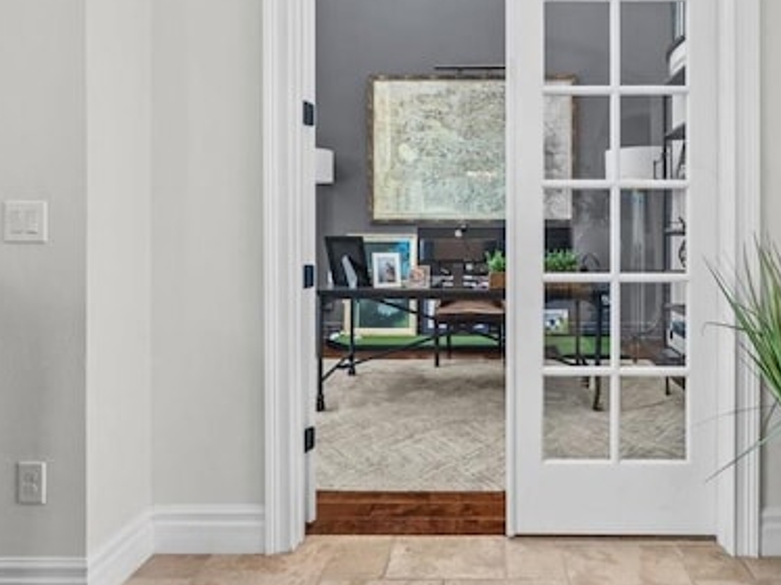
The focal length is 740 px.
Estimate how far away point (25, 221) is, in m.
2.070
